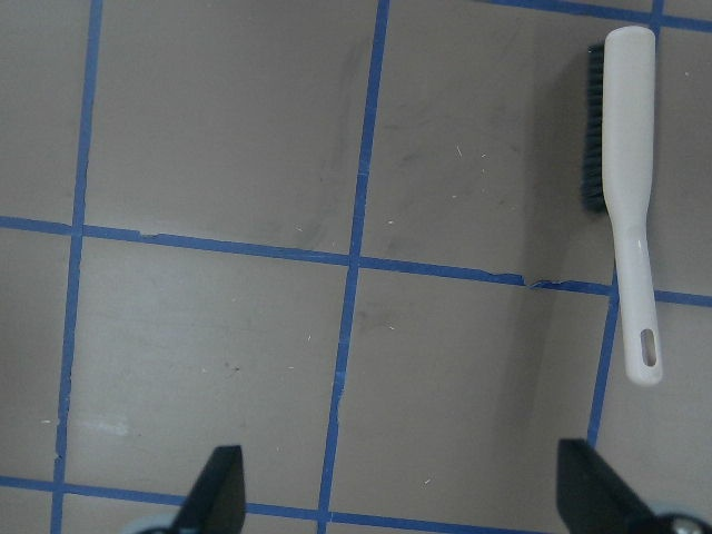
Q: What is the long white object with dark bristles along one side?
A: It is a brush with a white handle.
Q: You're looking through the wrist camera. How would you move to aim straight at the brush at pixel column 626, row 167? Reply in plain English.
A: 19.5 cm to the right and 11.1 cm up.
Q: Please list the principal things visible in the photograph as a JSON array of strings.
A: ["white brush with dark bristles", "grey surface with blue grid lines", "black gripper fingers"]
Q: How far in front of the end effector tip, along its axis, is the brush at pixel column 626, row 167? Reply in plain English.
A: It's 25.6 cm.
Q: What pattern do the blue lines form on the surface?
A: The blue lines form a grid of roughly rectangular cells.
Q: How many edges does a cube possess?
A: A cube possesses twelve edges.
